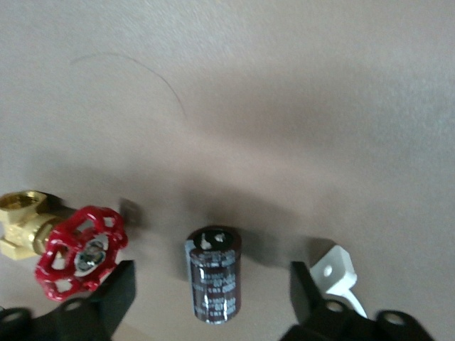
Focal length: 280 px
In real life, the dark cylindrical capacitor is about 2.0 in long.
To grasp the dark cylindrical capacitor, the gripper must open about 1.1 in.
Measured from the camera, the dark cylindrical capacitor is 5.6 in away.
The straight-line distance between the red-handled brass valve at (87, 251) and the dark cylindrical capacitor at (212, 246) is 2.5 in.
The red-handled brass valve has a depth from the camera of 5.5 in.
